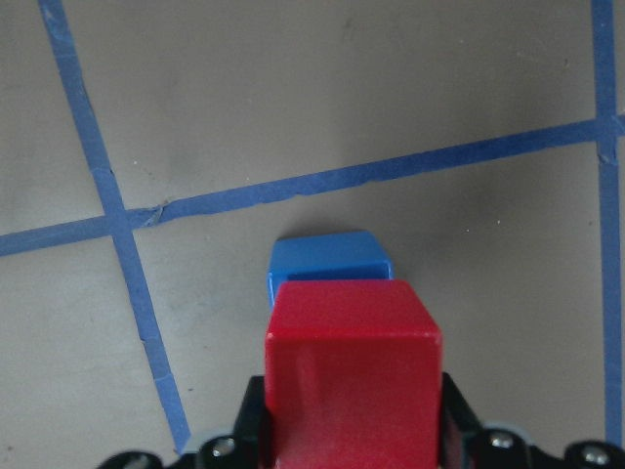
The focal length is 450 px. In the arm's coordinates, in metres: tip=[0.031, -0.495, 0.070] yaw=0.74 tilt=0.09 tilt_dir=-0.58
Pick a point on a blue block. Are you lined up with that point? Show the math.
Blue block: at (344, 256)
Going straight down, the gripper lands at: (348, 401)
Error right in the image ≈ 0.001 m
Error up in the image ≈ 0.044 m
Image right, in the arm's axes = (cos(yaw), sin(yaw)) = (cos(0.74), sin(0.74)) = (0.738, 0.674)
Image up, in the arm's axes = (-sin(yaw), cos(yaw)) = (-0.674, 0.738)
Move = error right × image right + error up × image up = 0.001 × (0.738, 0.674) + 0.044 × (-0.674, 0.738) = (-0.029, 0.033) m
Target = tip + move = (0.031, -0.495) + (-0.029, 0.033) = (0.002, -0.462) m
Distance to move = √((-0.029)² + 0.033²) = 0.044 m
Lined up (within 0.02 m)? 0.044 ≥ 0.02, so no
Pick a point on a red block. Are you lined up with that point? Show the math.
Red block: at (354, 346)
Going straight down, the gripper lands at: (348, 401)
Error right in the image ≈ -0.002 m
Error up in the image ≈ 0.034 m
Image right, in the arm's axes = (cos(yaw), sin(yaw)) = (cos(0.74), sin(0.74)) = (0.738, 0.674)
Image up, in the arm's axes = (-sin(yaw), cos(yaw)) = (-0.674, 0.738)
Move = error right × image right + error up × image up = -0.002 × (0.738, 0.674) + 0.034 × (-0.674, 0.738) = (-0.024, 0.024) m
Target = tip + move = (0.031, -0.495) + (-0.024, 0.024) = (0.007, -0.471) m
Distance to move = √((-0.024)² + 0.024²) = 0.034 m
Lined up (within 0.02 m)? 0.034 ≥ 0.02, so no
